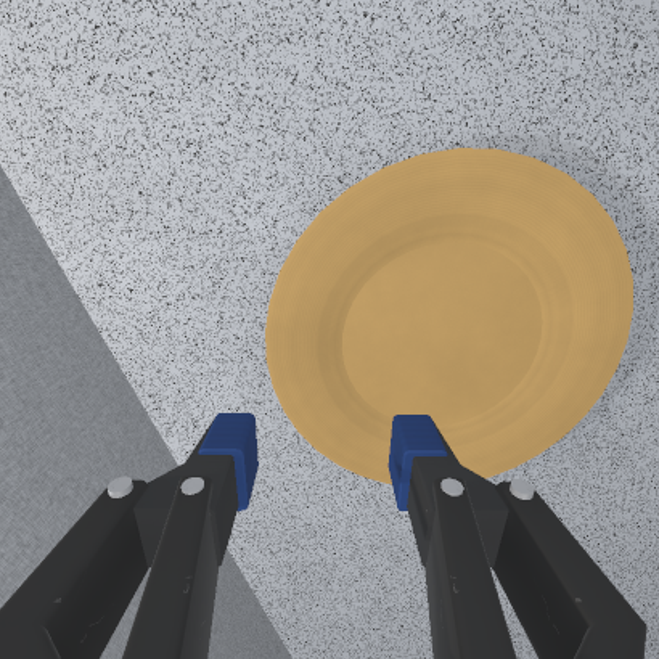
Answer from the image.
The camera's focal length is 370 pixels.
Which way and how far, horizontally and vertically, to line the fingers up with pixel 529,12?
10.3 cm right; 15.1 cm up.
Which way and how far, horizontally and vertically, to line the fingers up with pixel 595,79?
14.4 cm right; 12.3 cm up.
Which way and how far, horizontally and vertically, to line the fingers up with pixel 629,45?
15.7 cm right; 13.8 cm up.
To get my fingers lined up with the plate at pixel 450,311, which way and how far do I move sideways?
8.2 cm right.
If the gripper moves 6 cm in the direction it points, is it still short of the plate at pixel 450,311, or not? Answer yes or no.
Yes.
